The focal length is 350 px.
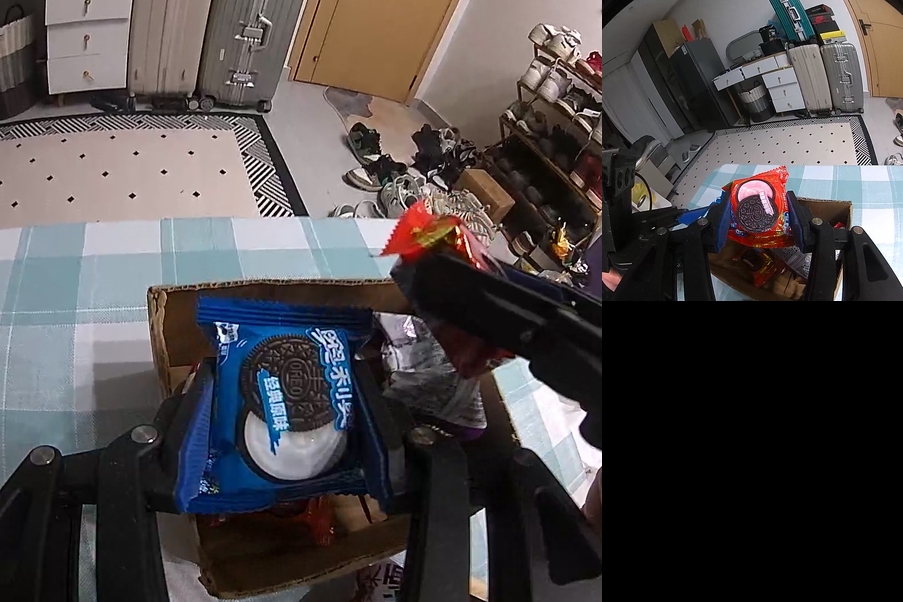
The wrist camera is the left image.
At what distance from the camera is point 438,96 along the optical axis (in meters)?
2.350

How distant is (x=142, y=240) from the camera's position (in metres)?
0.351

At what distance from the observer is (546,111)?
1374mm

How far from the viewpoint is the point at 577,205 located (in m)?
1.336

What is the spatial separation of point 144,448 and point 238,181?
1399 millimetres

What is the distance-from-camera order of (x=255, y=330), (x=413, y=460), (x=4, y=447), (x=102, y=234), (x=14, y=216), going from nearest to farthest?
(x=413, y=460) < (x=255, y=330) < (x=4, y=447) < (x=102, y=234) < (x=14, y=216)

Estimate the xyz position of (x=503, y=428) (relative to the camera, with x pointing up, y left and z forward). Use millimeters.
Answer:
(-97, -151, 220)

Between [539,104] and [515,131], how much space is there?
25.7 cm

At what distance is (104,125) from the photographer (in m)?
1.323

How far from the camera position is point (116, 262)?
0.326 metres

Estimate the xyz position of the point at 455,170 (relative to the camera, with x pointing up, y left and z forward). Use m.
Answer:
(0.701, -0.857, 1.698)

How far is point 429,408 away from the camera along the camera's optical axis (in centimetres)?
19.5

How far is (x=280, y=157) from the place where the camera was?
1533 mm

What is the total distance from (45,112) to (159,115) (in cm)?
63.3

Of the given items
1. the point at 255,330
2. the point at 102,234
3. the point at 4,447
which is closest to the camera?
the point at 255,330

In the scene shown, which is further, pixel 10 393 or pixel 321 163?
pixel 321 163

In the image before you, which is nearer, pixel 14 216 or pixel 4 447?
pixel 4 447

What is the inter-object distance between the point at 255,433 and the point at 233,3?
64.08 inches

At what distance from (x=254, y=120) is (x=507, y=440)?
1.854 m

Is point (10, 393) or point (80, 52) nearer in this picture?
point (10, 393)

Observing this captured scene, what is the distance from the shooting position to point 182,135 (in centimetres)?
143.5

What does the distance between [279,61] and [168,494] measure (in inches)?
68.86

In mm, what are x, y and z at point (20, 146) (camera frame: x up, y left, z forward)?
(686, 1274, 1103)
